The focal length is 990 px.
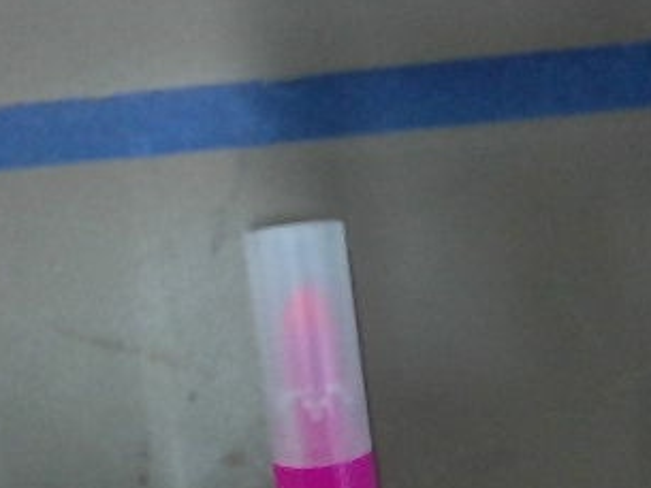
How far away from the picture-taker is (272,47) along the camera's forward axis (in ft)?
0.516

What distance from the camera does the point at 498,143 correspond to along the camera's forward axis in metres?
0.156

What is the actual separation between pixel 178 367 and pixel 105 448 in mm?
18

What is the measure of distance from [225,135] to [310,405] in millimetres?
44

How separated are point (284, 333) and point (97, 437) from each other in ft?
0.116

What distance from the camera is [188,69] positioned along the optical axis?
6.21 inches

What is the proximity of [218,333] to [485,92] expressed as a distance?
0.056 meters

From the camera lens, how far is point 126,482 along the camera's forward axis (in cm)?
15.7

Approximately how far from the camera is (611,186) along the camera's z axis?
0.156m

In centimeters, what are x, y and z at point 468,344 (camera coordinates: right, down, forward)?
(2.3, 1.6, 15.6)

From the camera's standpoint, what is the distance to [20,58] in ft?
0.519

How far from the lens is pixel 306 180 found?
0.157 m

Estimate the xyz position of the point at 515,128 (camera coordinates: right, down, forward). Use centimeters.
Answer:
(2.9, -1.8, 15.6)

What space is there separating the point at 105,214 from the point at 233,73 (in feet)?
0.098

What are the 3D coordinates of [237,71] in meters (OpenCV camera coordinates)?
(-0.014, -0.027, 0.157)

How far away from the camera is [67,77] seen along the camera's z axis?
0.519 ft

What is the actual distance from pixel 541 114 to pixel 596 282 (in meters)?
0.028

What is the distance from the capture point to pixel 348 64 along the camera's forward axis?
0.157 meters
